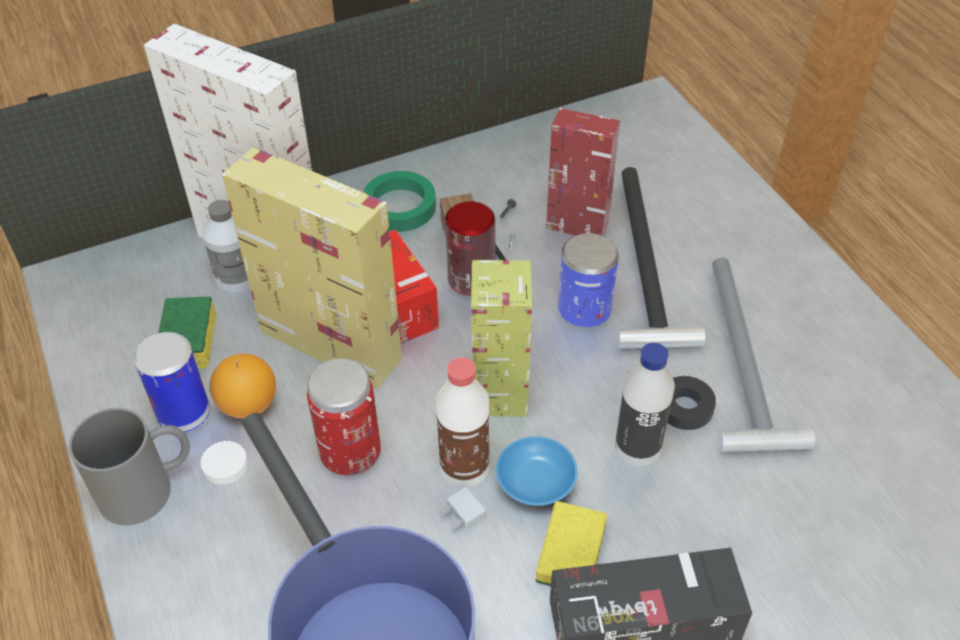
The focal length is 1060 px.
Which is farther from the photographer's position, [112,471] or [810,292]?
[810,292]

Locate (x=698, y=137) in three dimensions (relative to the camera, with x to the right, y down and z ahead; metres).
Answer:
(0.346, -0.289, 1.683)

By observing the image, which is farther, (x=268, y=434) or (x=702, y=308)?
(x=702, y=308)

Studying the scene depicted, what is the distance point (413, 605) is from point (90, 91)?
827mm

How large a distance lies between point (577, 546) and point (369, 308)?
362 millimetres

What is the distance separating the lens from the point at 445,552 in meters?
1.069

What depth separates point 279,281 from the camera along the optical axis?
4.277 ft

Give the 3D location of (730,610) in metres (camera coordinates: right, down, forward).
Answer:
(0.253, 0.293, 1.072)

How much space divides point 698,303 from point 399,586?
0.572m

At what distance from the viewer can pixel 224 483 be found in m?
1.259

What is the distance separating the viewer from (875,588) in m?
1.164

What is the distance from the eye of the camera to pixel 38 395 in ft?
8.171

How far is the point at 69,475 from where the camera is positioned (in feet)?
7.683

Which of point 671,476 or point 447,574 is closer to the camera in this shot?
point 447,574

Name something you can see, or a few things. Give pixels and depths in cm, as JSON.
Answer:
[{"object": "bowl", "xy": [536, 470], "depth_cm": 126.5}]

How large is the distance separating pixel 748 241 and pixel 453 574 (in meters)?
0.712

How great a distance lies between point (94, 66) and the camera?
3.360m

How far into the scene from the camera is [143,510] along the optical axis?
121.4cm
